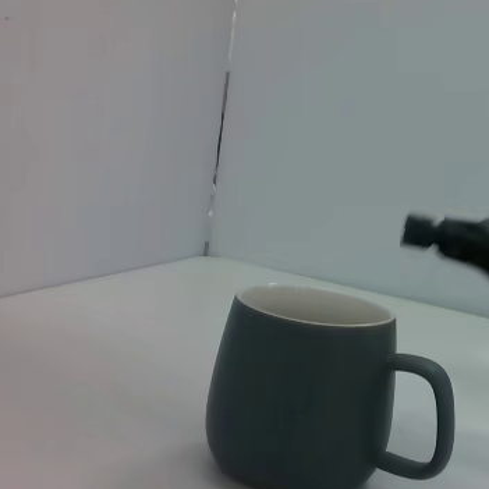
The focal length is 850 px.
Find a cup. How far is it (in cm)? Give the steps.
Pixel: (307, 362)
Opposite edges: (213, 385), (453, 405)
Apparent size = √((453 − 213)² + (405 − 385)²) = 241 px
True size ≈ 11.7 cm
Distance from the camera = focal length × true size / apparent size = 850 × 11.7 / 241 = 41.3 cm
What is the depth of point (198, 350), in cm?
61.5
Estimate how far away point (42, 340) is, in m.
0.59
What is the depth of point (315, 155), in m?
0.90
